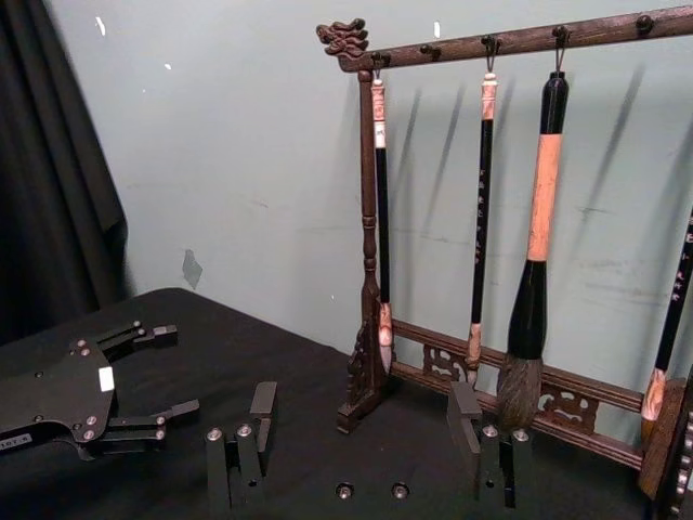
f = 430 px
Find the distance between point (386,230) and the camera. about 35.8 centimeters
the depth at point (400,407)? about 44.8 centimeters
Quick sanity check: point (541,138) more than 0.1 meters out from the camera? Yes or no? yes
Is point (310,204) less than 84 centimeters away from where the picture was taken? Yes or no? yes
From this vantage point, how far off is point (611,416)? about 32.3 centimeters
